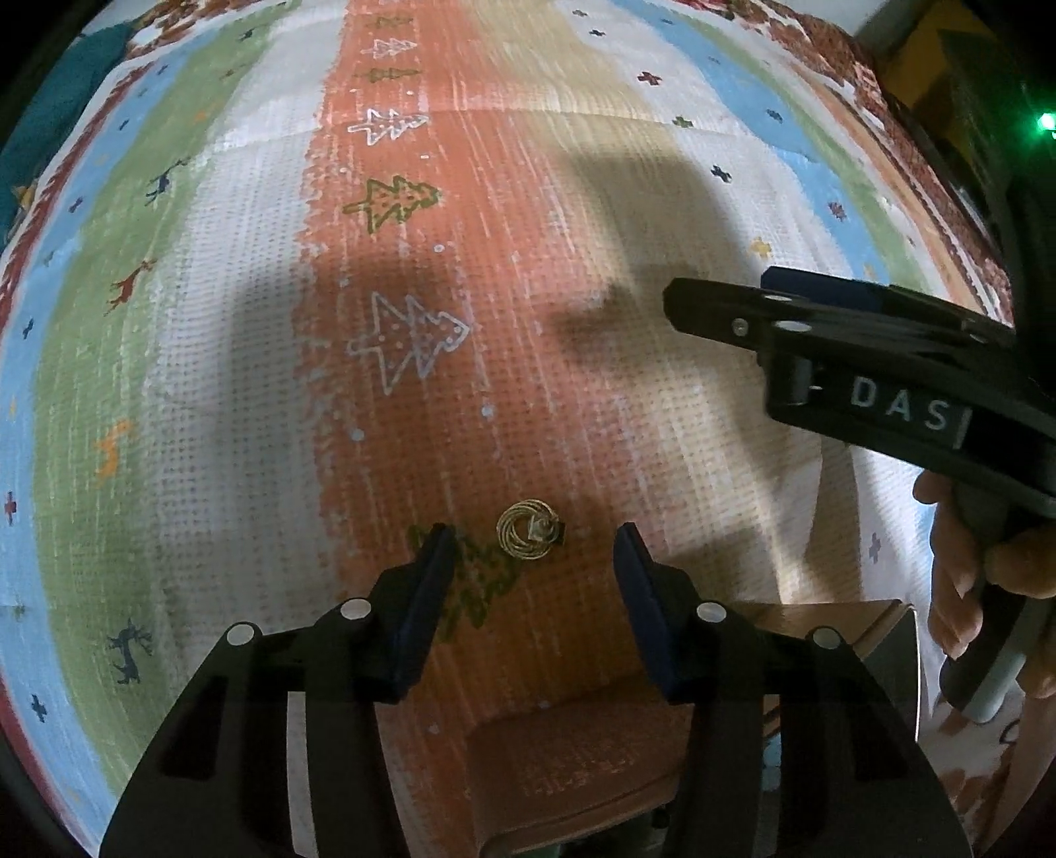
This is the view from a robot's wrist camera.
### How wide is the small stone, so I know how far to open the claw?
0.8 inches

### Which of the two, the small stone or the open wooden jewelry box, is further from the camera?
the small stone

### Report the point-to-point distance between the open wooden jewelry box seen at x=594, y=773 and the small stone seen at x=529, y=538.
3.0 inches

